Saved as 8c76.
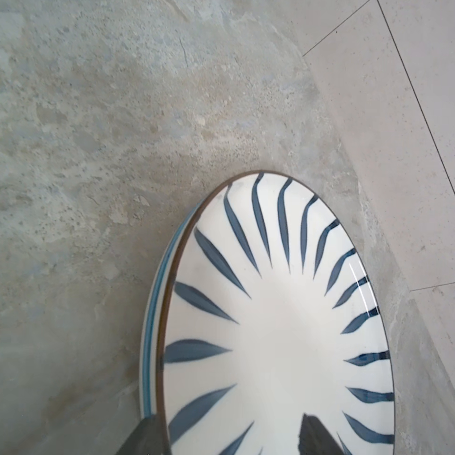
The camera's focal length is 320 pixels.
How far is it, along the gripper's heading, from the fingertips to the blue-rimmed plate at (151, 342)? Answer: 3.1 centimeters
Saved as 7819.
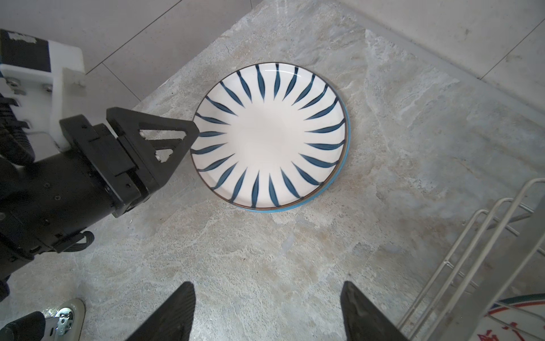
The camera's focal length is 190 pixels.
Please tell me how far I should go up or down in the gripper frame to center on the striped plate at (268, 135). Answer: up 2.5 centimeters
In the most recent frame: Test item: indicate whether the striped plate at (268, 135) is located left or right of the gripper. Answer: right
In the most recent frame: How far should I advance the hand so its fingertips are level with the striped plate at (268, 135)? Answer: 19.5 centimeters
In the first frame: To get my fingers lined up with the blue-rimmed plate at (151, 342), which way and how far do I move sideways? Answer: left 2.8 centimeters
